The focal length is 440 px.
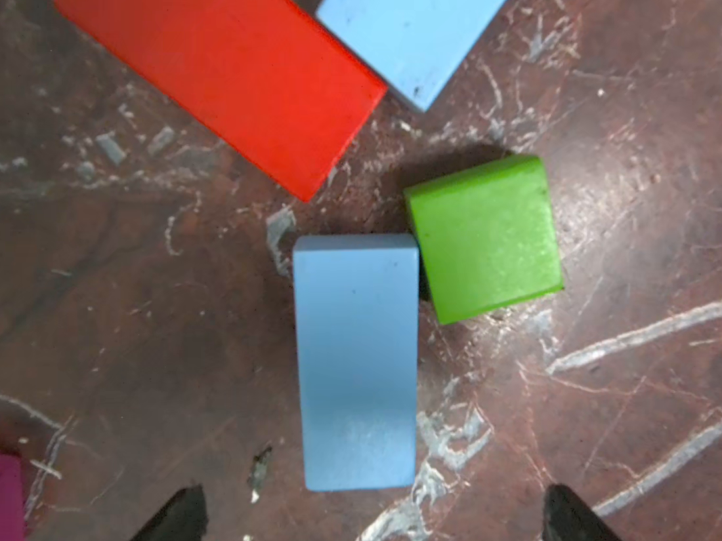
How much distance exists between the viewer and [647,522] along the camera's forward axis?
140mm

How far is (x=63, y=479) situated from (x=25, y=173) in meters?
0.083

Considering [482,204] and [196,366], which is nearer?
[482,204]

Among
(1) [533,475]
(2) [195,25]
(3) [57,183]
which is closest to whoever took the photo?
(2) [195,25]

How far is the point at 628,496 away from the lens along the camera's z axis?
0.451 ft

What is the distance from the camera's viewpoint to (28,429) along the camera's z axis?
0.418ft

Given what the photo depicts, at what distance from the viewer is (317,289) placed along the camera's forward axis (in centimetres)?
10.2

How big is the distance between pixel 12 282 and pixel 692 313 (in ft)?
0.596

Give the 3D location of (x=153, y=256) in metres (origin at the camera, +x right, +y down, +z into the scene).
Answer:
(-0.053, -0.004, 0.114)

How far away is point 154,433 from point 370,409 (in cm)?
6.5

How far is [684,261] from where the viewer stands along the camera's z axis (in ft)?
0.383

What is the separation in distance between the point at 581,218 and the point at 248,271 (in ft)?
0.287

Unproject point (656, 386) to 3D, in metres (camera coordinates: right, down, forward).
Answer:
(0.086, 0.031, 0.127)

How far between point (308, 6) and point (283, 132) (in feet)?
0.098

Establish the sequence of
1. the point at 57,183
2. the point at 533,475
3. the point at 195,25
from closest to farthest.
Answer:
the point at 195,25 < the point at 57,183 < the point at 533,475

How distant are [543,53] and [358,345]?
78mm

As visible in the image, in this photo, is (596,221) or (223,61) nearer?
(223,61)

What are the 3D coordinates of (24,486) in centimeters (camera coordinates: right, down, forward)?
(-9.7, 5.9, 13.2)

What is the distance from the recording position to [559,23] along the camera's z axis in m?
0.100

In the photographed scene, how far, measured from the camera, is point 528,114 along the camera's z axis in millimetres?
106

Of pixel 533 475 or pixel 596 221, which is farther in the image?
pixel 533 475

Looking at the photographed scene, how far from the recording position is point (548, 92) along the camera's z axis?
104 millimetres

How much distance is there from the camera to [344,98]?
9.0 centimetres
